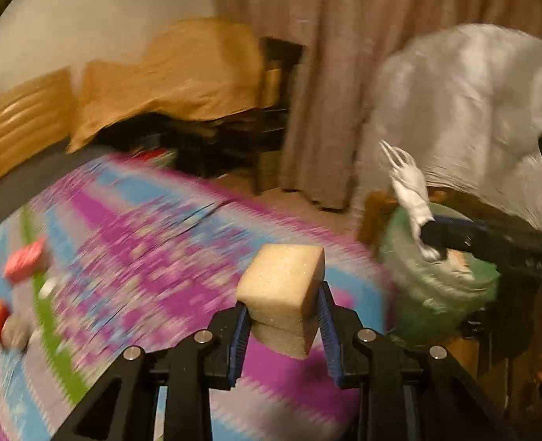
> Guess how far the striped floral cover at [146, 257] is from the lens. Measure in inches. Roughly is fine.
13 inches.
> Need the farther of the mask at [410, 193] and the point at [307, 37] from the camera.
The point at [307, 37].
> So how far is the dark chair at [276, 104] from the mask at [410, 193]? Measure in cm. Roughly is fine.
135 centimetres.
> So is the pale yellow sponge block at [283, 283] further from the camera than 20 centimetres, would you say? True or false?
False.
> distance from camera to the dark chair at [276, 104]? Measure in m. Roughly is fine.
1.32 metres.
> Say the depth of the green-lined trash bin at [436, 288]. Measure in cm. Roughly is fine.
29 centimetres.
